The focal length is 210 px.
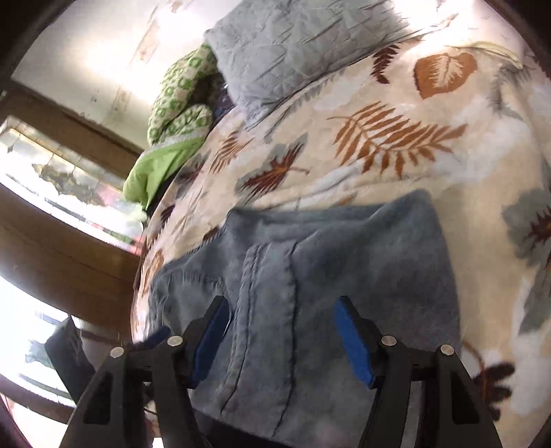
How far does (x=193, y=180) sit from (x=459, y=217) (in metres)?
0.615

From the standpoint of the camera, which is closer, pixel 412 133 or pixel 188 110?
pixel 412 133

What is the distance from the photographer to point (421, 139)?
0.510 feet

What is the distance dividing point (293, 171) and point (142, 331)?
0.518m

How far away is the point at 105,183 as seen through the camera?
0.826 m

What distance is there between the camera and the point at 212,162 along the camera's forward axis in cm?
50.2

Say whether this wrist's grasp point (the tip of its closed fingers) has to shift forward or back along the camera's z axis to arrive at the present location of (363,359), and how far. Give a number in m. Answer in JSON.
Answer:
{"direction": "back", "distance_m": 0.061}

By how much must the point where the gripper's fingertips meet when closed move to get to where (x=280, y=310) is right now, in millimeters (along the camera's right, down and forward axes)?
(0, 21, 46)

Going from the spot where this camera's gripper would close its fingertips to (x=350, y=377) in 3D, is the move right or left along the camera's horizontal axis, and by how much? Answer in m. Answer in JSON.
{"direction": "right", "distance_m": 0.047}

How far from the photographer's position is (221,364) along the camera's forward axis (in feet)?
0.638

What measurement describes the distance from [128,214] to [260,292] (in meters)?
1.102

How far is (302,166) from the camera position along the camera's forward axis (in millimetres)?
259

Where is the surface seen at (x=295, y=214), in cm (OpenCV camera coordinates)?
(1.7, -2.9, 21.8)

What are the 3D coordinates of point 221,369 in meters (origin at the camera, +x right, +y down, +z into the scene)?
(-0.061, 0.134, 0.190)

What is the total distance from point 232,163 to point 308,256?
0.319 m

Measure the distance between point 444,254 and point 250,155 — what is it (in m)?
0.358

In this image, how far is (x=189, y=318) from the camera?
244mm

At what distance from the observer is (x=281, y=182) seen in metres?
0.274

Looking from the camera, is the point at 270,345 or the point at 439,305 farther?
the point at 270,345

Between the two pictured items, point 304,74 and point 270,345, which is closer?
point 270,345

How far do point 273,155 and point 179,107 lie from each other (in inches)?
18.36

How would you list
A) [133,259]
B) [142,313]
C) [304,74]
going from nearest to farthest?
[304,74], [142,313], [133,259]

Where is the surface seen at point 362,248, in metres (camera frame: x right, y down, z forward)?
(0.059, 0.004, 0.142)

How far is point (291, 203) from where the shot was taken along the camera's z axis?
239 mm

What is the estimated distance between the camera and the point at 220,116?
1.848ft

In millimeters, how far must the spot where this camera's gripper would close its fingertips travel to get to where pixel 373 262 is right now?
68

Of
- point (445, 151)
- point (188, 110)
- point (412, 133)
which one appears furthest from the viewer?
point (188, 110)
